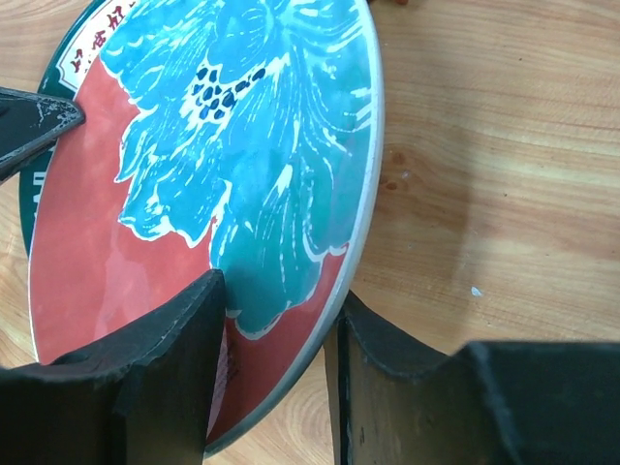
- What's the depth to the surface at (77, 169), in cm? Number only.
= 22.0
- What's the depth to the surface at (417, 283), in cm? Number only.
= 16.0
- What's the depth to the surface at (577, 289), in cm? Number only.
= 13.7
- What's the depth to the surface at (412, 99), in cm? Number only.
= 16.7
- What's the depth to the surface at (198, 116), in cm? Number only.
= 18.0
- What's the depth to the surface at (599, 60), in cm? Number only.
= 14.0
